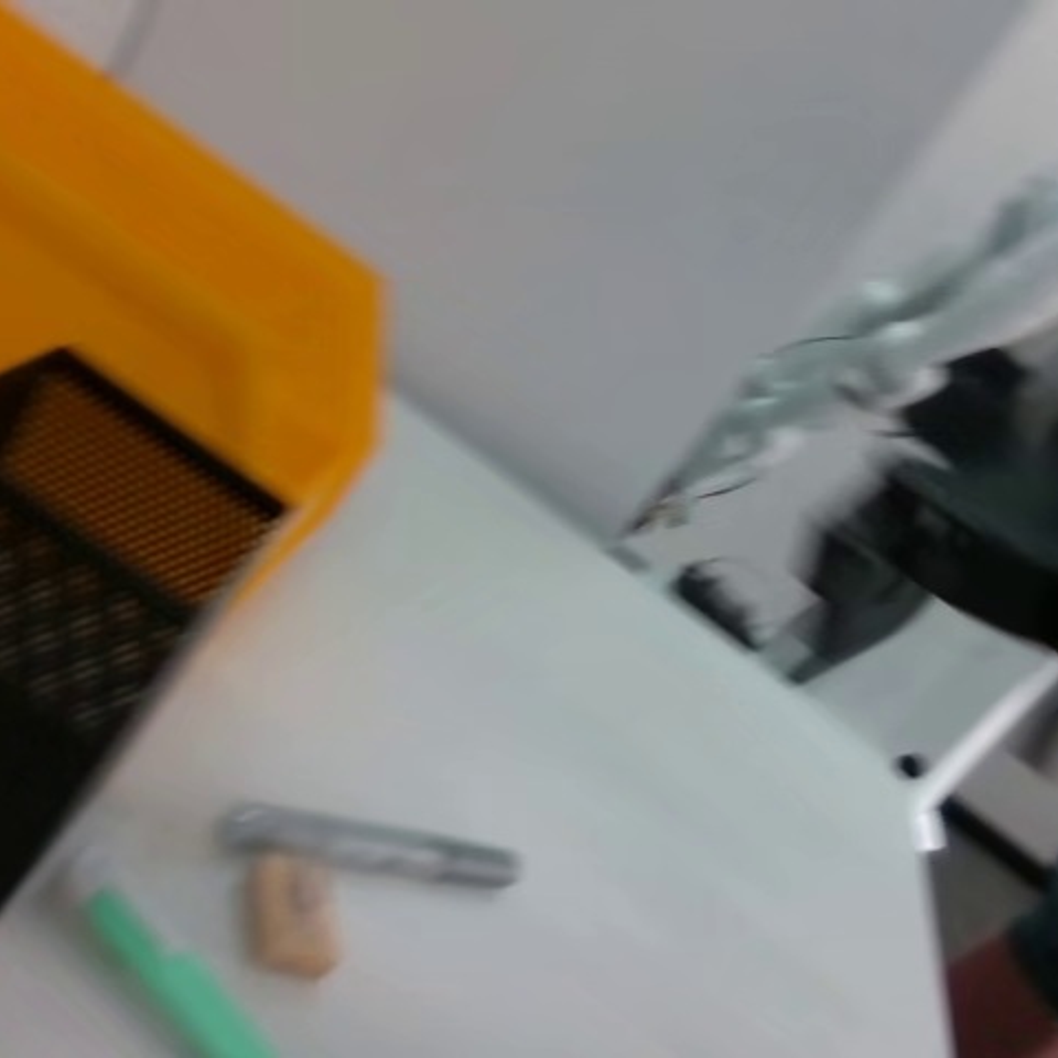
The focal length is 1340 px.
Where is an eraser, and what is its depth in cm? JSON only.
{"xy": [292, 911], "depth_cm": 37.4}
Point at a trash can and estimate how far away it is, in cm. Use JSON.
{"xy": [45, 307], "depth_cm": 40.7}
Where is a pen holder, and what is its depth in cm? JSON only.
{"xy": [27, 642], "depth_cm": 29.1}
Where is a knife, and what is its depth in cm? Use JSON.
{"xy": [364, 843], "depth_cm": 41.6}
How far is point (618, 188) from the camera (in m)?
0.75
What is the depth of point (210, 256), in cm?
51.5
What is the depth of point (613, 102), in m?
0.74
